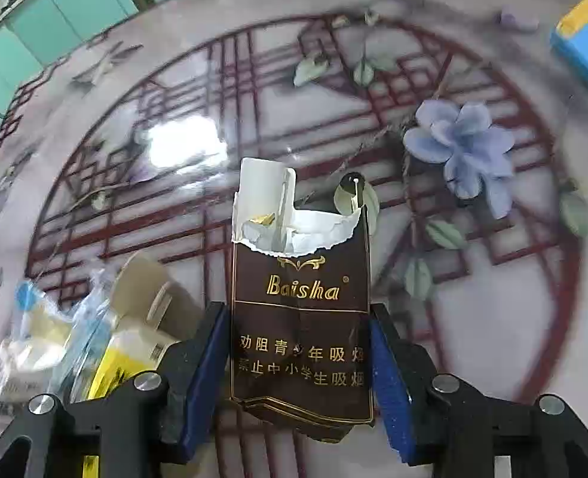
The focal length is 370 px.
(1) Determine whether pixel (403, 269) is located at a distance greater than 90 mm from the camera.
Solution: Yes
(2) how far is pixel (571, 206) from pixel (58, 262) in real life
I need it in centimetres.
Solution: 37.7 cm
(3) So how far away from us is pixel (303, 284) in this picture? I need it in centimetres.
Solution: 10.9 cm
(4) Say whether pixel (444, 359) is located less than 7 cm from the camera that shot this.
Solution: No
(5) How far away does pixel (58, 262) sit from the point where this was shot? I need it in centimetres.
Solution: 26.7 cm
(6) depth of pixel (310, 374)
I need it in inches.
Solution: 4.1 in
